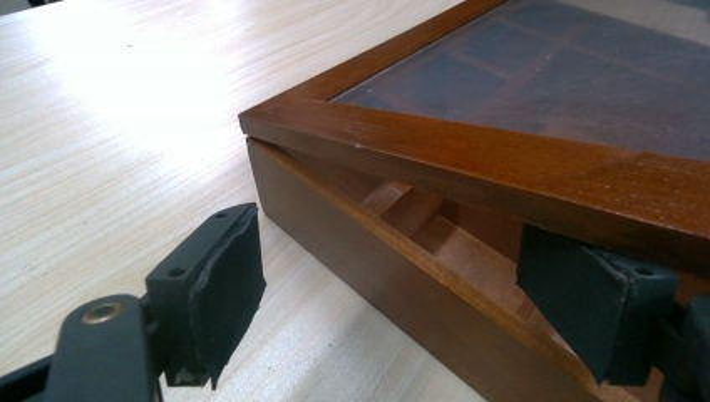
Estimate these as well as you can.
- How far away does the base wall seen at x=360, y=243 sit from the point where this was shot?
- 14.0 cm
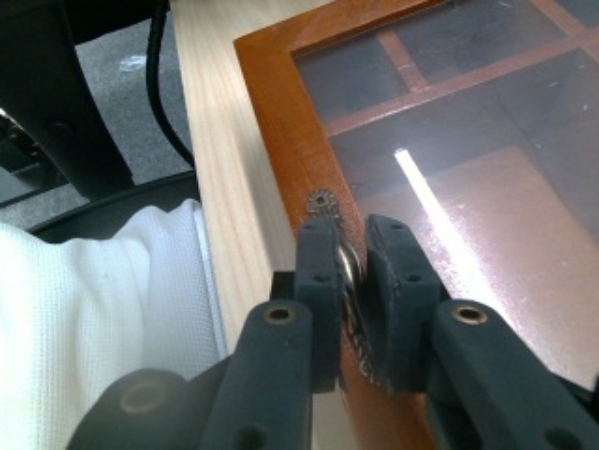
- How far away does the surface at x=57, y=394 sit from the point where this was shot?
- 22.1 cm
